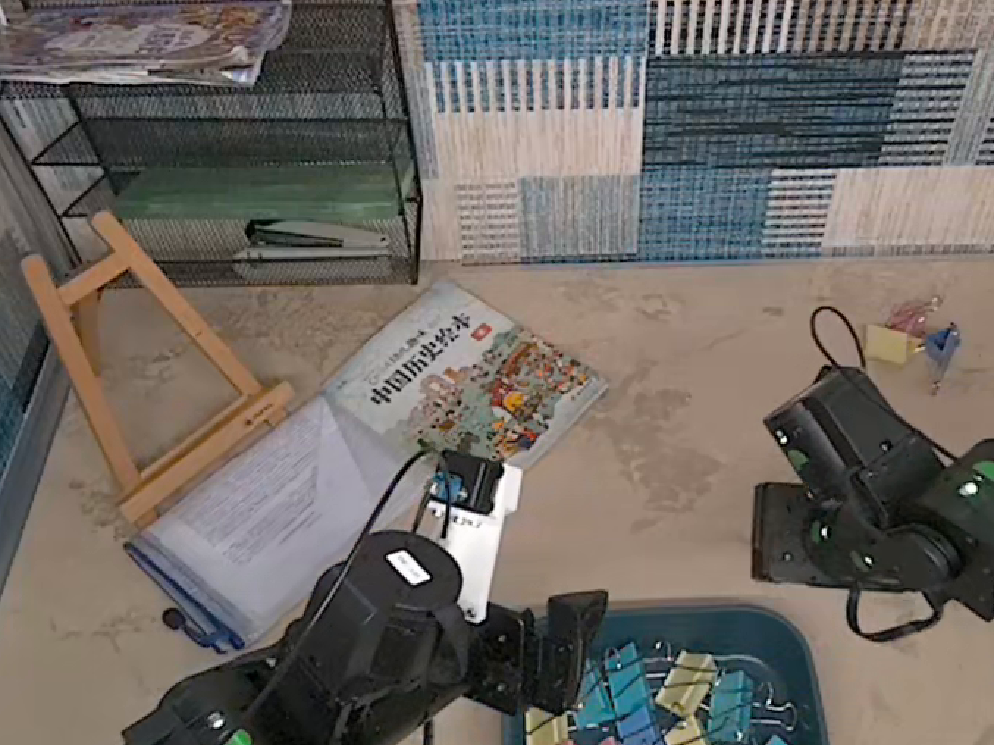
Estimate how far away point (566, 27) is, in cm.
104.4
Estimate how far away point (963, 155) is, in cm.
116.4
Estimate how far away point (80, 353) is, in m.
0.94
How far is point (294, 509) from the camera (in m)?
1.03
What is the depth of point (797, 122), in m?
1.13
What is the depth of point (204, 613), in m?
0.95
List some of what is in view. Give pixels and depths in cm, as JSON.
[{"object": "black mesh shelf rack", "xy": [298, 172], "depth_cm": 110.5}, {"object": "black stapler on shelf", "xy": [265, 232], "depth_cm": 112.4}, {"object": "wooden tabletop easel", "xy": [138, 498], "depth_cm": 99.3}, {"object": "magazine on rack top", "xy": [222, 44], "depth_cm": 88.4}]
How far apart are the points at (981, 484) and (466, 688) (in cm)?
29.9
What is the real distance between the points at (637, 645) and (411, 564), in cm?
42.7
